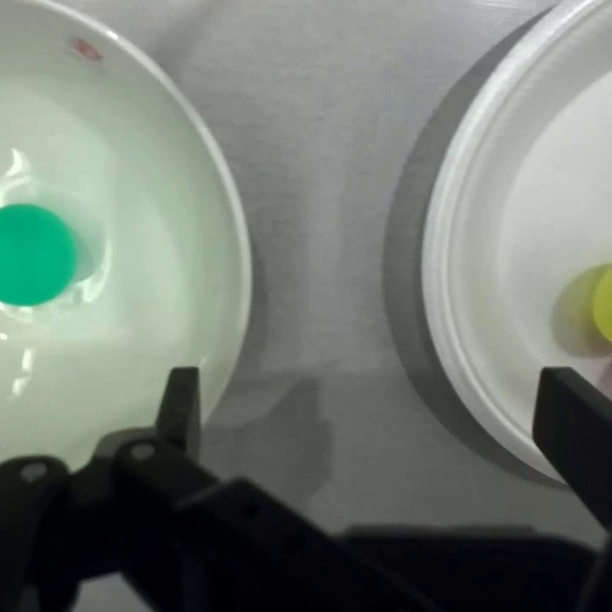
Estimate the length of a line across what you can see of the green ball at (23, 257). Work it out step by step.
Actual size ≈ 4.1 cm
Opposite edges: (23, 204), (23, 305)
Size in pixels = 305 - 204 = 101 px
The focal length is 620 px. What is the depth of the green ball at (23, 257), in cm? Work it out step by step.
Distance from the camera = focal length · actual size / size in pixels = 620 · 4.1 / 101 = 25.2 cm
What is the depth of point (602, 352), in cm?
28.0
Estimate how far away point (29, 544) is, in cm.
9.1
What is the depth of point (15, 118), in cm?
24.3
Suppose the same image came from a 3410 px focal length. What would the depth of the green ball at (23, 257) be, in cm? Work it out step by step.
Distance from the camera = focal length · actual size / size in pixels = 3410 · 4.1 / 101 = 138.4 cm
